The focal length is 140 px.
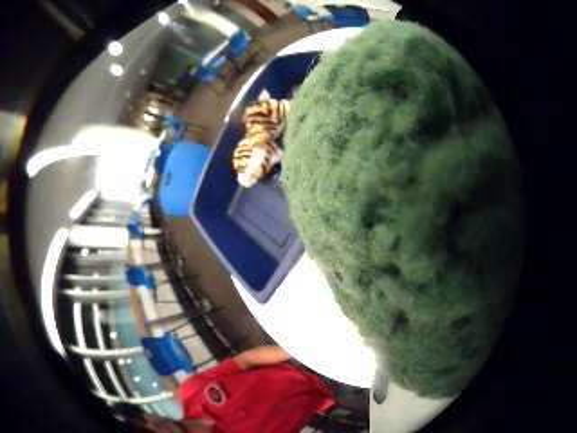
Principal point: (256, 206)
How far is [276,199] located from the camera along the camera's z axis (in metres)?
0.268

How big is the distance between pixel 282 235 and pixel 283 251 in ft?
0.097

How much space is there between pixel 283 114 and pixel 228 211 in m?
0.247

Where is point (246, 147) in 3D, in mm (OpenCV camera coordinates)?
(-17, -100, 219)

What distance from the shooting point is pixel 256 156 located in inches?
8.15

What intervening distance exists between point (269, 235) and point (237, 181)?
15.1 centimetres

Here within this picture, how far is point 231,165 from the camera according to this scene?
305mm

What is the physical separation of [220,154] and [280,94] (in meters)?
0.208

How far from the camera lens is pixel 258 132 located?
204mm

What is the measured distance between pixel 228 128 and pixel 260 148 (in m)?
0.115

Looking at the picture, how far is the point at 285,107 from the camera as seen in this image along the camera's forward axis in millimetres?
189

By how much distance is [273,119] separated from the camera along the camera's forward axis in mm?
198

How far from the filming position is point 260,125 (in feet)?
0.662

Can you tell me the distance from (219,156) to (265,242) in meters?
0.203

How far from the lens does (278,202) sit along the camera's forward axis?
0.264m

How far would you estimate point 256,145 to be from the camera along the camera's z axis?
0.675 ft

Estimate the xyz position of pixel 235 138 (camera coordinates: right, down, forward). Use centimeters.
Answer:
(-4.5, -14.9, 28.0)

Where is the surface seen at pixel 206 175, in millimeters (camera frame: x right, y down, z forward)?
(-107, -68, 287)
